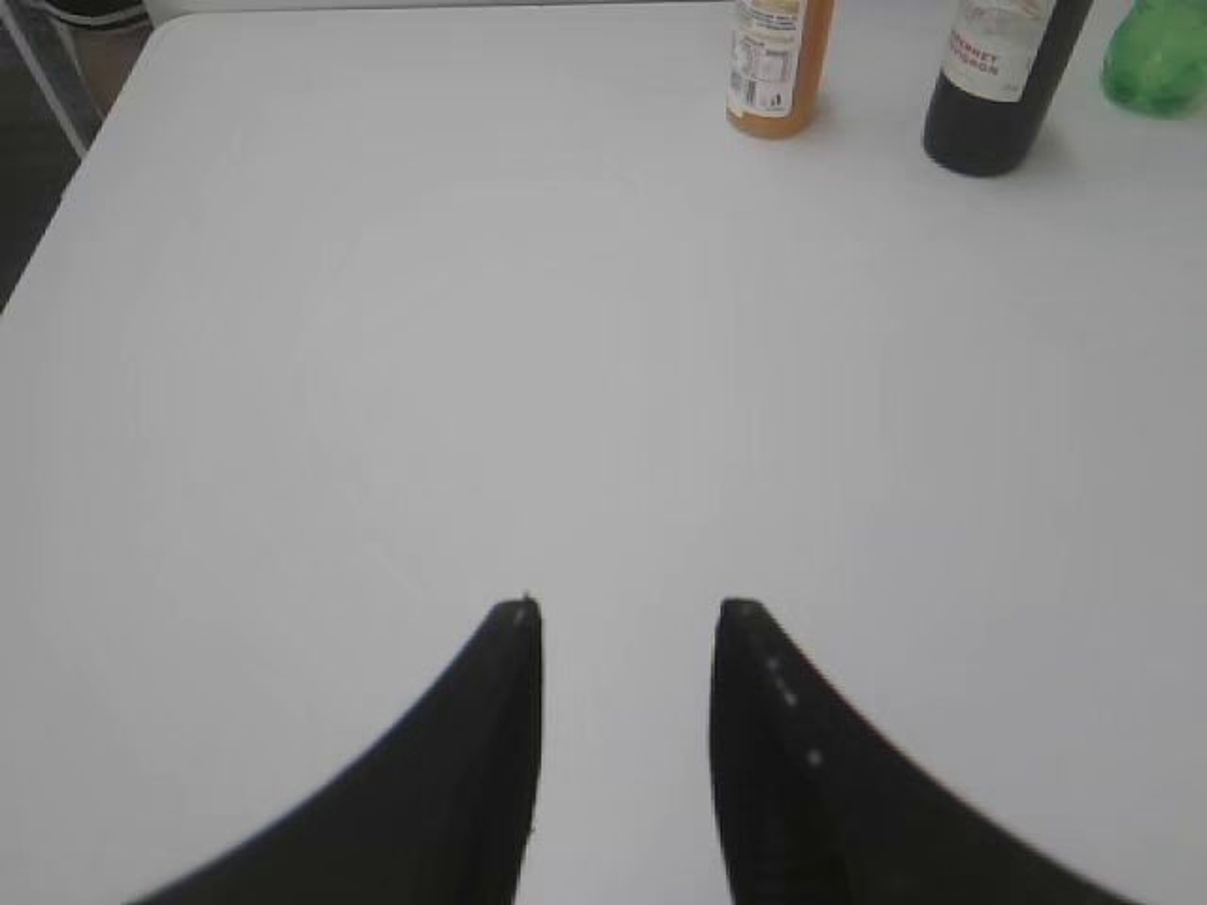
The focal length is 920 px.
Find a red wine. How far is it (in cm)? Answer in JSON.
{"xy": [1008, 46], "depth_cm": 45.0}
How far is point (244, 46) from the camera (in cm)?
59.4
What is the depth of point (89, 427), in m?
0.404
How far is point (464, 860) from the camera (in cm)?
7.0
